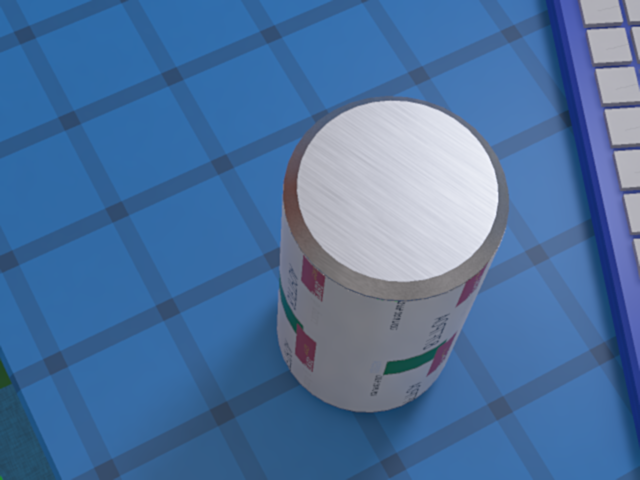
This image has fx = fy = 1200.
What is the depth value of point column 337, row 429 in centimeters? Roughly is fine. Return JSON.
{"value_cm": 44}
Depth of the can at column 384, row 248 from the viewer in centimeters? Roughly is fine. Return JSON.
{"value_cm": 34}
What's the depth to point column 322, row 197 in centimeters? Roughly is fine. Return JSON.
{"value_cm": 34}
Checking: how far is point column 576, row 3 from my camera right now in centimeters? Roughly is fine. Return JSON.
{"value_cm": 51}
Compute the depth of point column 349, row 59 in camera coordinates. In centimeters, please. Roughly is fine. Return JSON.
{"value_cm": 51}
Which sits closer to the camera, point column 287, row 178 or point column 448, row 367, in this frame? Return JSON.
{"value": "point column 287, row 178"}
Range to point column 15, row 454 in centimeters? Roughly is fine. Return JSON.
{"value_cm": 125}
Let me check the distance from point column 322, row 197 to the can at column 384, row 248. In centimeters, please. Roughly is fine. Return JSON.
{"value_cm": 2}
